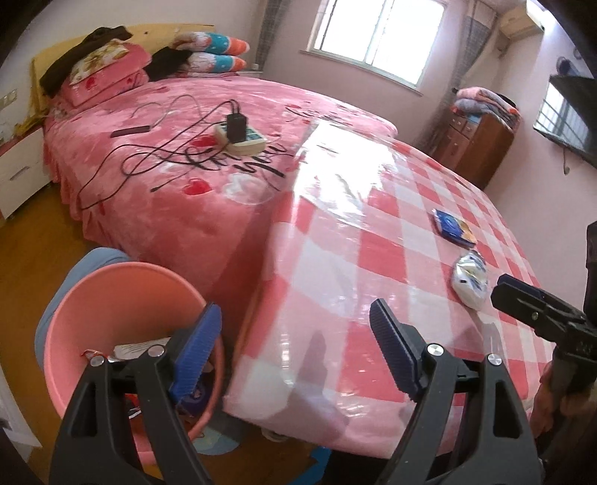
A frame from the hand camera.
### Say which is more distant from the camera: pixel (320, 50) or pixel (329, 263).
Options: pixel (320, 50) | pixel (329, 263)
pixel (320, 50)

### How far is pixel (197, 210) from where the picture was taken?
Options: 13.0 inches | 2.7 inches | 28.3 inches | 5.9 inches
13.0 inches

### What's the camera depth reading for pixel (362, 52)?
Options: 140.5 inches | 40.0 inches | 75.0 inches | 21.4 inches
75.0 inches

